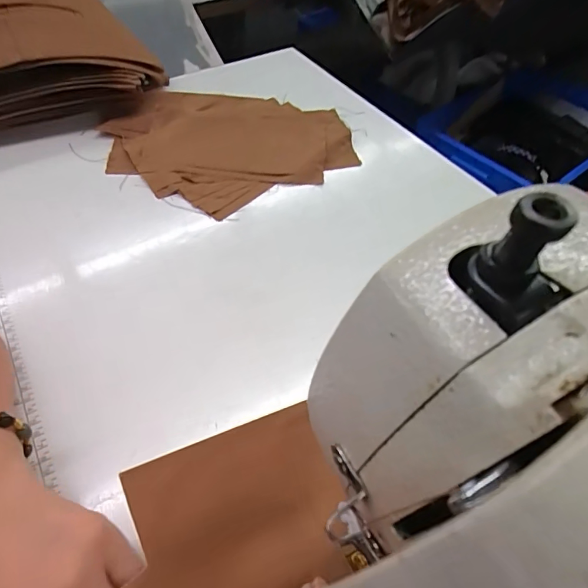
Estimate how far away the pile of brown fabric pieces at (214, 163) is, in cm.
49.0
